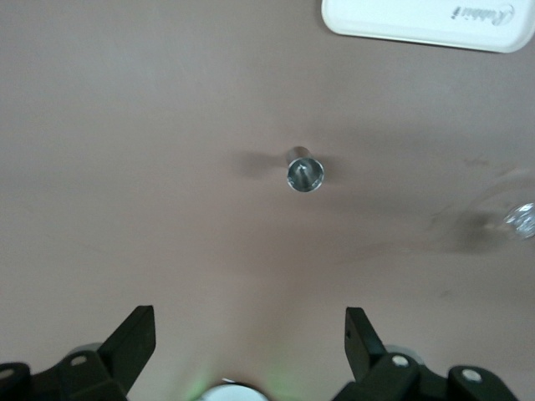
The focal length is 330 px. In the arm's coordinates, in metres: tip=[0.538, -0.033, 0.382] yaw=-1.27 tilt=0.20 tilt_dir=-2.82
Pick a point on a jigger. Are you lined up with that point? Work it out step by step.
Jigger: at (305, 171)
Where the gripper would land: (262, 175)
Offset right in the picture ≈ 0.059 m
Offset up in the picture ≈ 0.027 m
Picture right, in the arm's axes = (cos(yaw), sin(yaw)) = (cos(-1.27), sin(-1.27)) = (0.296, -0.955)
Picture up, in the arm's axes = (-sin(yaw), cos(yaw)) = (0.955, 0.296)
Move = offset right · picture right + offset up · picture up = 0.059 · (0.296, -0.955) + 0.027 · (0.955, 0.296) = (0.043, -0.048) m
Target = tip + move = (0.538, -0.033) + (0.043, -0.048) = (0.581, -0.081) m
Distance to move = √(0.043² + (-0.048)²) = 0.064 m
Lined up (within 0.02 m)? 0.064 ≥ 0.02, so no
